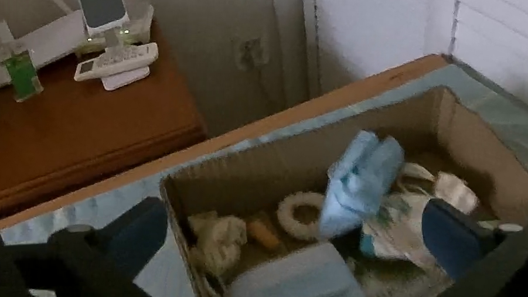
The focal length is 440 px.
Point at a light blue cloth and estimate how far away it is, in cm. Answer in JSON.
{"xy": [363, 173], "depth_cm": 28.3}
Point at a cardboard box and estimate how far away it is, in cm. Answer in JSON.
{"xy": [441, 136], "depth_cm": 34.7}
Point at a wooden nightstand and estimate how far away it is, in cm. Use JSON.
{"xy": [80, 133], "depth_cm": 52.7}
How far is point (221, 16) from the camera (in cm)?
92.9
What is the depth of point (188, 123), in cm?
53.2
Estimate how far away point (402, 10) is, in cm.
64.1
